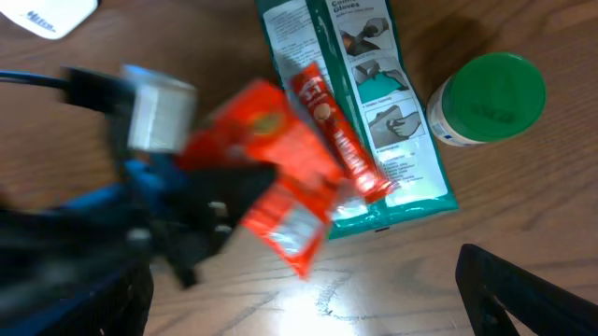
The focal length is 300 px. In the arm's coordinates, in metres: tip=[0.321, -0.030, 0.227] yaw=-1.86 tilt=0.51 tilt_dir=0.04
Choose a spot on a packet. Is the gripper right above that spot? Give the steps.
Packet: pixel (256, 133)
Where the gripper would land: (333, 214)
Error right in the picture ≈ -0.058 m
Error up in the picture ≈ 0.069 m
Picture right, in the arm's axes = (cos(yaw), sin(yaw)) = (cos(-1.86), sin(-1.86)) = (-0.285, -0.958)
Picture up, in the arm's axes = (-sin(yaw), cos(yaw)) = (0.958, -0.285)
Move = error right × picture right + error up × picture up = -0.058 × (-0.285, -0.958) + 0.069 × (0.958, -0.285) = (0.083, 0.036) m
New position = tip + move = (0.321, -0.030) + (0.083, 0.036) = (0.404, 0.006) m
Length of the move = √(0.083² + 0.036²) = 0.090 m
Lined up (within 0.02 m)? 0.090 ≥ 0.02, so no
